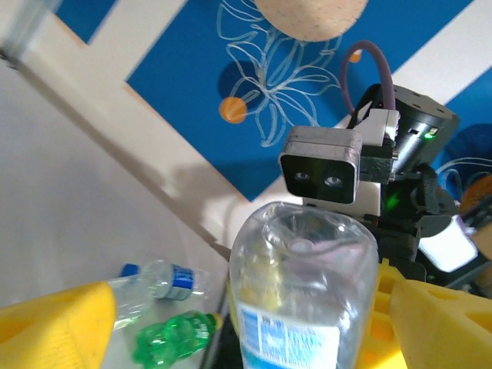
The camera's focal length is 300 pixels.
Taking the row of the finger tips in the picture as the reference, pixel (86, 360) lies below it.
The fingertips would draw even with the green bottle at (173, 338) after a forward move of 21cm.
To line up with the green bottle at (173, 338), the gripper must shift left.
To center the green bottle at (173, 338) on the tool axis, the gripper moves 10cm left and 30cm down.
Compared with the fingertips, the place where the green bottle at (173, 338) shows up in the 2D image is lower.
